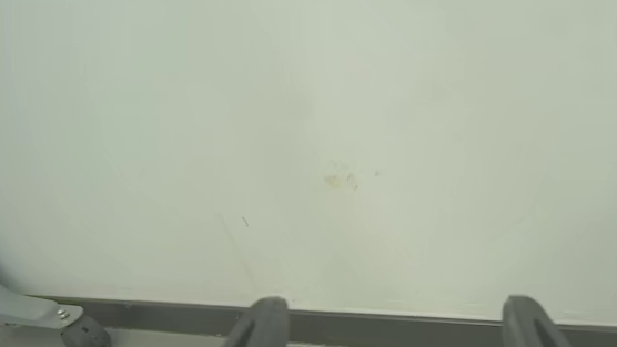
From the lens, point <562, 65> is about 0.373 m away.
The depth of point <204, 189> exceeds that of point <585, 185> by 0.205 m.
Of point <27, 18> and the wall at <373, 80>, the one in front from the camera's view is the wall at <373, 80>.
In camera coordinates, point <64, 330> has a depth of 0.754 m.
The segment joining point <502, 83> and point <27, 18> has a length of 0.451 m.
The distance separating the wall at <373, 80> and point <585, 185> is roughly 0.182 m.
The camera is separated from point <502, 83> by 0.400 m.
